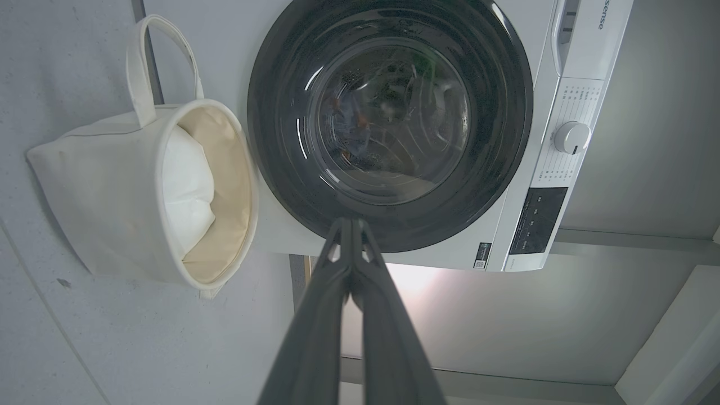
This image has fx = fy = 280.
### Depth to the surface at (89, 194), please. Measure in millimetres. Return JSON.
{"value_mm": 326}

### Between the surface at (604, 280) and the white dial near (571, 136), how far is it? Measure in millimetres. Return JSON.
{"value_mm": 825}

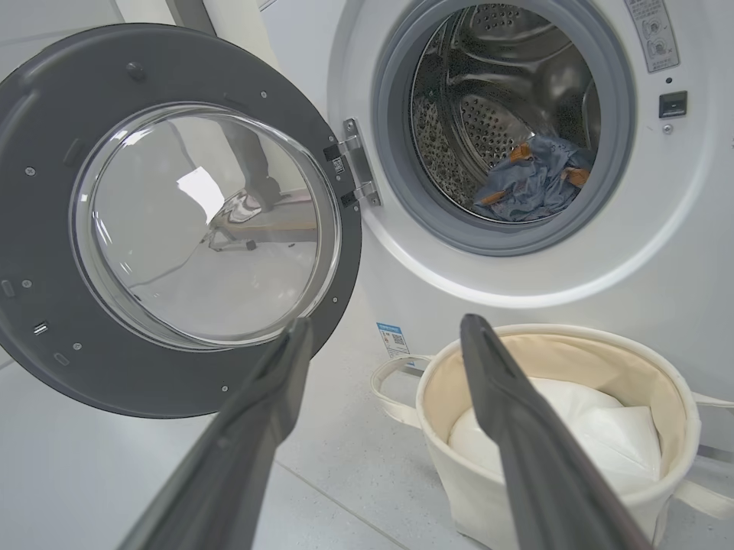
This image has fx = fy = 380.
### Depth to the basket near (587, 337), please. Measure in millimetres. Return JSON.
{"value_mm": 487}

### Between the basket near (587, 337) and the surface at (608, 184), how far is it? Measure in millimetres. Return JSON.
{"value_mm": 206}

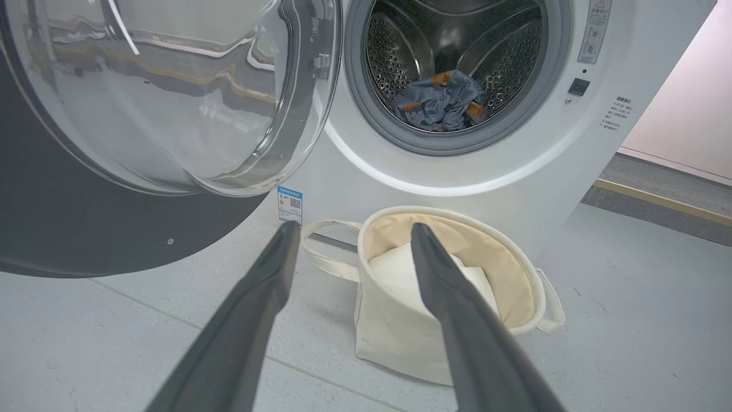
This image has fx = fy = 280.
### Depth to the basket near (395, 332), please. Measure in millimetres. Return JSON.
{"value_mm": 414}

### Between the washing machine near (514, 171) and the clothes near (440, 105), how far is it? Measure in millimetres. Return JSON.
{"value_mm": 199}

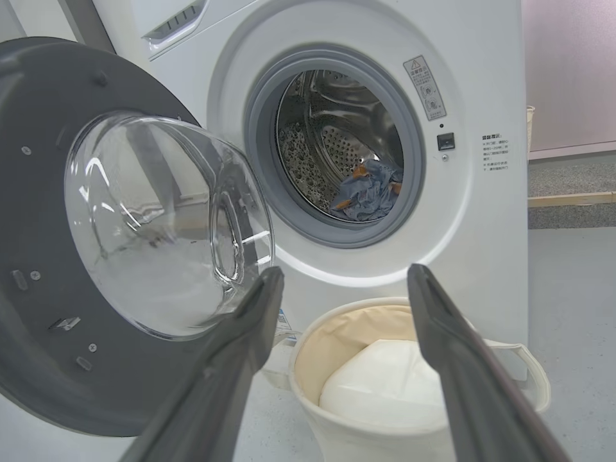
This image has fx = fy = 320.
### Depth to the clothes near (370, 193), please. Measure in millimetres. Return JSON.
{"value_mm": 641}

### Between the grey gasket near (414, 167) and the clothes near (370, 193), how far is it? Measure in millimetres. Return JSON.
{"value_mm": 190}

